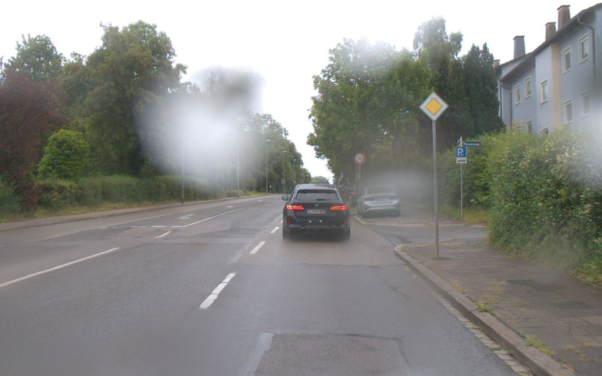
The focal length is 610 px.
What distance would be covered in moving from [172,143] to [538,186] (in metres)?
41.0

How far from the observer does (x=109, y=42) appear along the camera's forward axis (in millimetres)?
50584

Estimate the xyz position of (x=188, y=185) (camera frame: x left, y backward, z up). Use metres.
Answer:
(11.14, -60.55, 0.22)

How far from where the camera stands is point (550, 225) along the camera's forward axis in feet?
35.3

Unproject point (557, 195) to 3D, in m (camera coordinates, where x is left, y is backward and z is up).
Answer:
(-4.43, -10.45, -0.12)

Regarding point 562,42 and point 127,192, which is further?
point 127,192

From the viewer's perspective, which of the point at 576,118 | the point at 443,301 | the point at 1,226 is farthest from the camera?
the point at 576,118

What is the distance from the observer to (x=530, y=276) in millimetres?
8952

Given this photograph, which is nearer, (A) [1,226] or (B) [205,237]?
(B) [205,237]

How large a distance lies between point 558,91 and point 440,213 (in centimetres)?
1228

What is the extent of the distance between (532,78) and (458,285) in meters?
34.1

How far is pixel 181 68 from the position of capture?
53217 mm

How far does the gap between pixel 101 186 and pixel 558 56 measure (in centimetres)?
2891

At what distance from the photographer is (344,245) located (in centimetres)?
1579

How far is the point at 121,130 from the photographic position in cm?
4619

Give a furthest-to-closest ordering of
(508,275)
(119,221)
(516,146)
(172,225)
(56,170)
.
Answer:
(56,170) → (119,221) → (172,225) → (516,146) → (508,275)

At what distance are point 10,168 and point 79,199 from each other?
8.27m

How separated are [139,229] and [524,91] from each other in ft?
98.0

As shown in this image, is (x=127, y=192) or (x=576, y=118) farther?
(x=127, y=192)

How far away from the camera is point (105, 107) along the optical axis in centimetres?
4967

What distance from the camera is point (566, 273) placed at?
9090 millimetres

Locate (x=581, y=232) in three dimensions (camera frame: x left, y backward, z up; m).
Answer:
(-4.45, -9.59, -0.67)

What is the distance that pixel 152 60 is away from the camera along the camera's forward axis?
50.9 m
